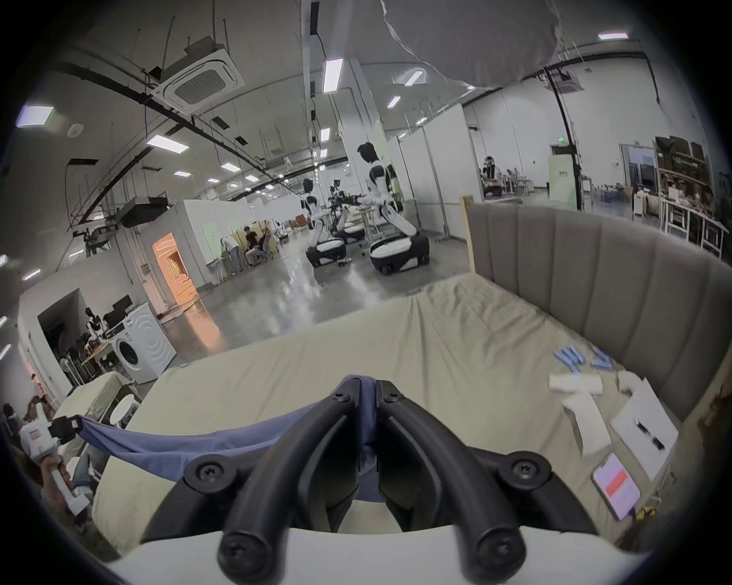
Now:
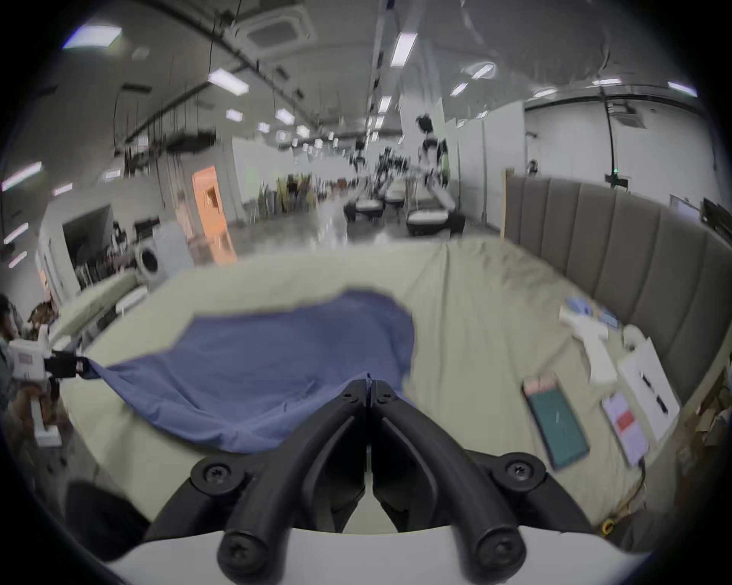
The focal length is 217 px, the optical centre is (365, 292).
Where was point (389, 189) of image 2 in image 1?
[346, 222]
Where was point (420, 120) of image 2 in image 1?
[362, 149]
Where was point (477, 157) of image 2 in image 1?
[426, 170]
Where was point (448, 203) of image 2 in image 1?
[409, 231]
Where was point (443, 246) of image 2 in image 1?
[414, 306]
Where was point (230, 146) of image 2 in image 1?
[183, 208]
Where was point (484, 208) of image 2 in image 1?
[445, 220]
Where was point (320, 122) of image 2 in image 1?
[266, 166]
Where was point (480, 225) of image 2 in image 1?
[445, 239]
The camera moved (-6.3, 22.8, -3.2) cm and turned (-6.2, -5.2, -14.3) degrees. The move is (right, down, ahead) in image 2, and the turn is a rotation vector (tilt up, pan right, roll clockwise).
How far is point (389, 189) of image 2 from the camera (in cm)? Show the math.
In image 1: (346, 222)
Lens distortion: too large to triangulate
Depth by eye ≈ 487.2 cm
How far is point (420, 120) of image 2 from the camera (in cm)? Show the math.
In image 1: (362, 149)
Lens distortion: too large to triangulate
Depth by eye ≈ 196.1 cm
